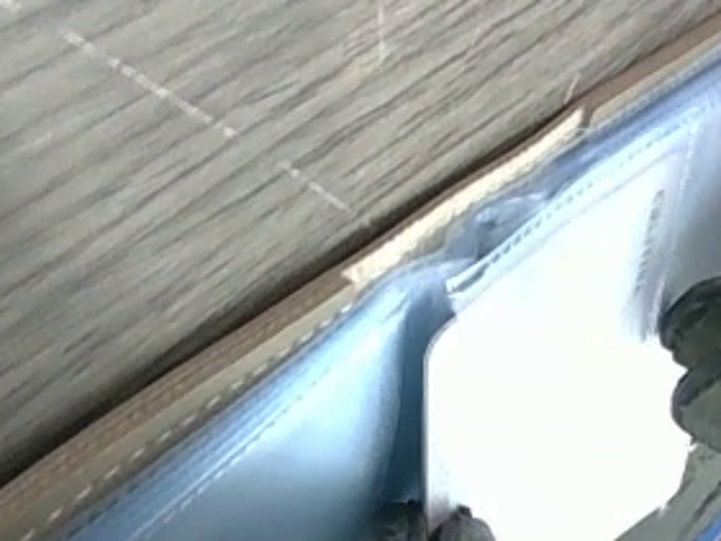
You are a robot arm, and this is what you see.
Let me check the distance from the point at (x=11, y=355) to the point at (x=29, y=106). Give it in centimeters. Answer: 2.1cm
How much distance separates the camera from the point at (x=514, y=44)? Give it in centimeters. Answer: 12.4cm
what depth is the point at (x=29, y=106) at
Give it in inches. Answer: 3.2in
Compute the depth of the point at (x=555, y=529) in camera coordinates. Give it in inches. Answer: 7.3in
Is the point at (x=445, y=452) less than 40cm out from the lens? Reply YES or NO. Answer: YES
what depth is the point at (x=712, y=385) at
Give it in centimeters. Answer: 15.2cm
